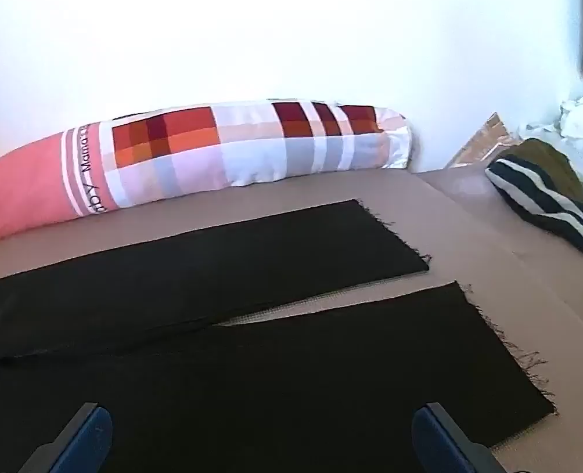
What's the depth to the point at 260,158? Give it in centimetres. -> approximately 59 centimetres
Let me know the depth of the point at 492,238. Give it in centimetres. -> approximately 50 centimetres
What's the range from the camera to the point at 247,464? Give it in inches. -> approximately 8 inches
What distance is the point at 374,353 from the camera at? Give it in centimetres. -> approximately 30 centimetres
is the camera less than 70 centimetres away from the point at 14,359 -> yes
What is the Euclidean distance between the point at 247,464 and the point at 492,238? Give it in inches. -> approximately 19 inches
